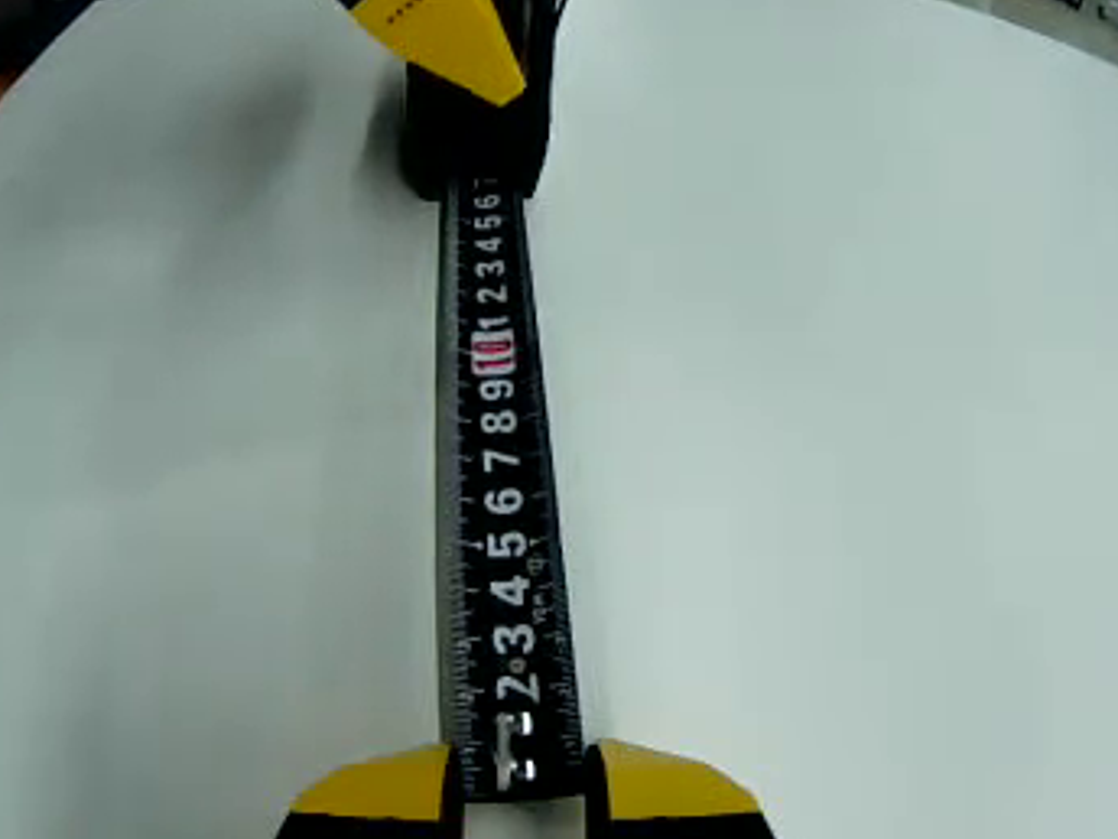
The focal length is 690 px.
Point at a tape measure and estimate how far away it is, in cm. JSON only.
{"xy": [511, 694], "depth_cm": 11.5}
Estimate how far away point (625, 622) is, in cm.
14.5
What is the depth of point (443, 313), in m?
0.17
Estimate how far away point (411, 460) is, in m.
0.16
